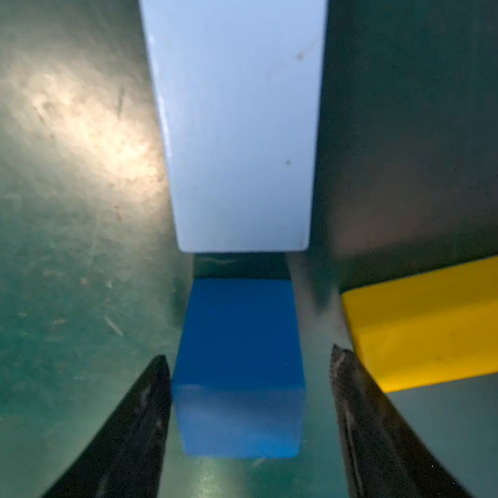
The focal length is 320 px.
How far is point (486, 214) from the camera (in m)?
0.082
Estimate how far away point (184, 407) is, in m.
0.072
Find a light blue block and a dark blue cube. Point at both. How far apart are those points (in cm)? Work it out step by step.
Light blue block: at (234, 90), depth ~ 5.6 cm
Dark blue cube: at (237, 363), depth ~ 7.4 cm
Offset in the image plane ~ 5.3 cm
Depth offset = 7.4 - 5.6 = 1.8 cm
Total distance = sqrt(offset in the image plane**2 + depth offset**2) = sqrt(5.3**2 + 1.8**2) = 5.6 cm
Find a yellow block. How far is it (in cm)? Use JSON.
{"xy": [467, 317], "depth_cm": 8.1}
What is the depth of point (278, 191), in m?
0.065
